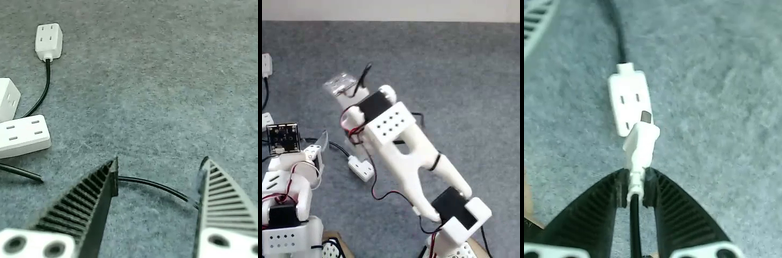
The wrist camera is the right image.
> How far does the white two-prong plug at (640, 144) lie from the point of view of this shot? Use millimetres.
125 millimetres
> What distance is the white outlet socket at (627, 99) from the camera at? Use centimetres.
18.7 centimetres
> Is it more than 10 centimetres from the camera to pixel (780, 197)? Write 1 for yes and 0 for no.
1
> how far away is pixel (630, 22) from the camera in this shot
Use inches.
7.2 inches
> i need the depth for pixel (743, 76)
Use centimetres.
19.6 centimetres
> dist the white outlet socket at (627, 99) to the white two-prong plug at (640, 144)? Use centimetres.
7.1 centimetres
